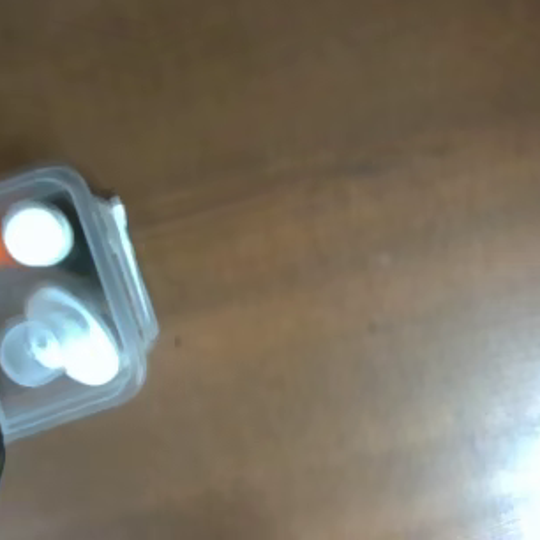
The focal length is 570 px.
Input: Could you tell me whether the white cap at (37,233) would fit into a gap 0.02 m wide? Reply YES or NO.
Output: NO
